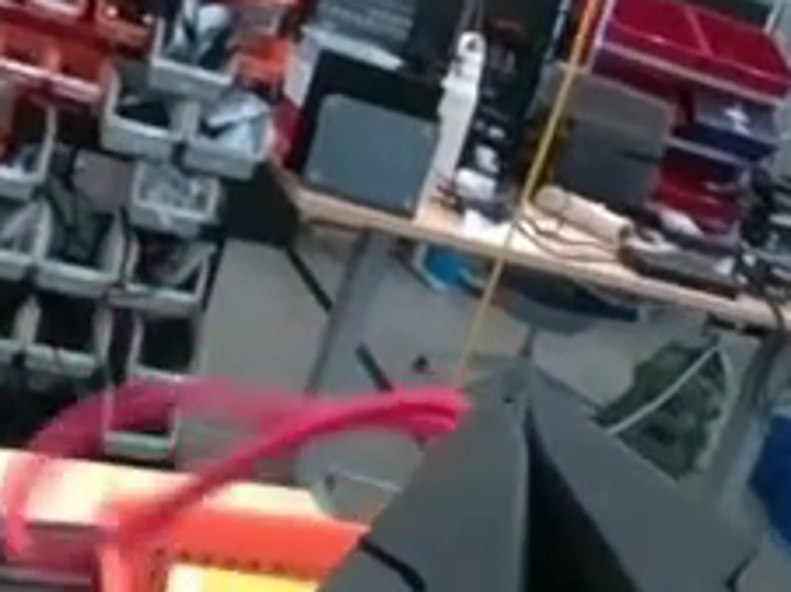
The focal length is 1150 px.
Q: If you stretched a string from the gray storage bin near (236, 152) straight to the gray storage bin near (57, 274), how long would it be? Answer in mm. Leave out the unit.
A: 419
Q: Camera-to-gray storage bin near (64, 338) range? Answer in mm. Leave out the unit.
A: 2284
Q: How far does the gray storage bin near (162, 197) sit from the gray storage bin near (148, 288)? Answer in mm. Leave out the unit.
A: 189
